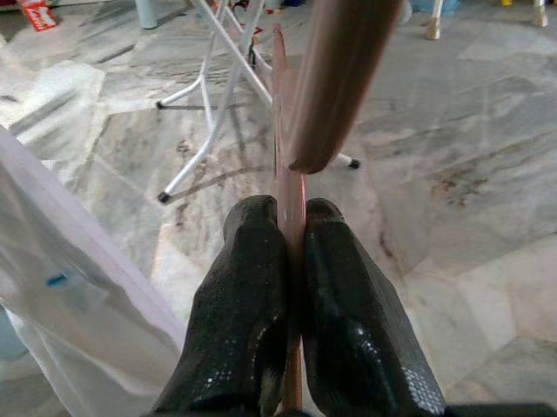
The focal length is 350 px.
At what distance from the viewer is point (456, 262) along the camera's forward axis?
2.788 feet

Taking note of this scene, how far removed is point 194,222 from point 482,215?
771mm

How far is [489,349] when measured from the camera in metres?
0.732

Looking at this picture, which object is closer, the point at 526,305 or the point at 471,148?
the point at 526,305

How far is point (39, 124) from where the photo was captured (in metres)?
1.259

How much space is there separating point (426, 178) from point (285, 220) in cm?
102.9

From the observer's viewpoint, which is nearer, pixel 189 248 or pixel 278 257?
pixel 278 257

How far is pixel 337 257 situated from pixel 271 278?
1.3 centimetres

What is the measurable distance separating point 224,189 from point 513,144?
0.899 metres

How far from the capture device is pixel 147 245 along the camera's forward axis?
0.925m

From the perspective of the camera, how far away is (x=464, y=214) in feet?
3.060

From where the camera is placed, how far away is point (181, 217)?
3.198ft

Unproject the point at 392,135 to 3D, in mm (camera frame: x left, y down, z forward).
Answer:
(-368, -221, 1134)

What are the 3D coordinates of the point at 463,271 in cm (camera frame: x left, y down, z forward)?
(-44.1, 16.1, 83.8)

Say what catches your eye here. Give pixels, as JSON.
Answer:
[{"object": "thin pink hanger", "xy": [291, 153]}]

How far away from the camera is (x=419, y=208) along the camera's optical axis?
0.950 metres

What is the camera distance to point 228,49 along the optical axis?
2.616 ft
